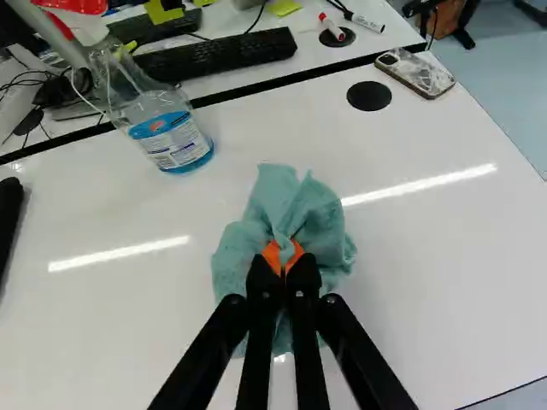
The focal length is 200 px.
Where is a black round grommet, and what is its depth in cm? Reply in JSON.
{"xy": [368, 96], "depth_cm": 42.3}
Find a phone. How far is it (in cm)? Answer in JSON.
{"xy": [415, 73], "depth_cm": 42.7}
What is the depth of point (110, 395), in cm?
24.2
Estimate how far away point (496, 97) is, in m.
1.336
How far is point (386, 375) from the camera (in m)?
0.084
